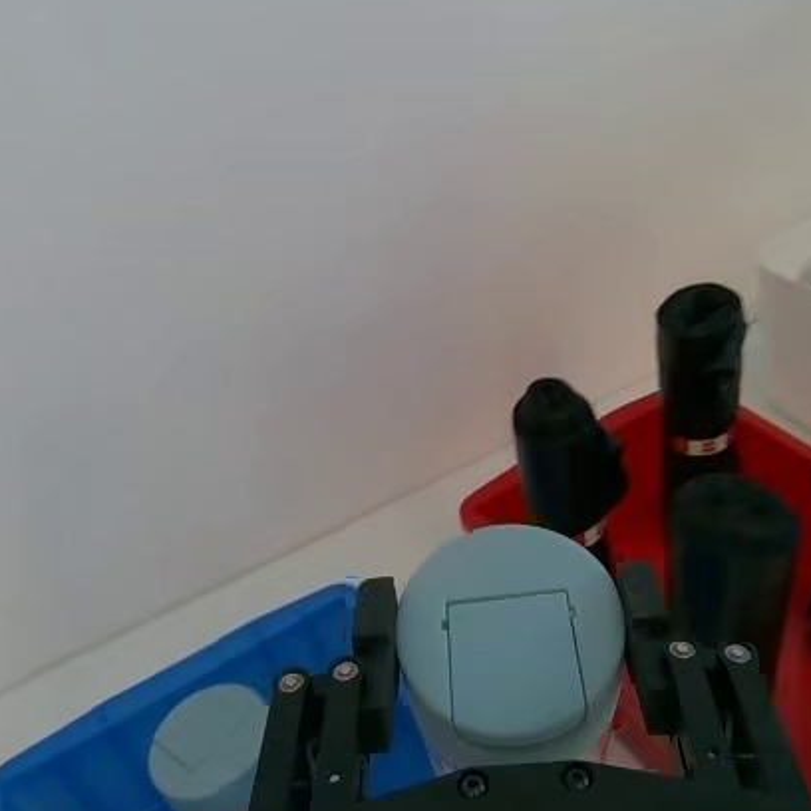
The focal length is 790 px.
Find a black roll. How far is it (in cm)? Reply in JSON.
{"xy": [736, 533], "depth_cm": 25.7}
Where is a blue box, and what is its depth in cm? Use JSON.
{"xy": [82, 782], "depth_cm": 34.4}
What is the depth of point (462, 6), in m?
0.416
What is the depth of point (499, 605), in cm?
16.0
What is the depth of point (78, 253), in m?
0.365
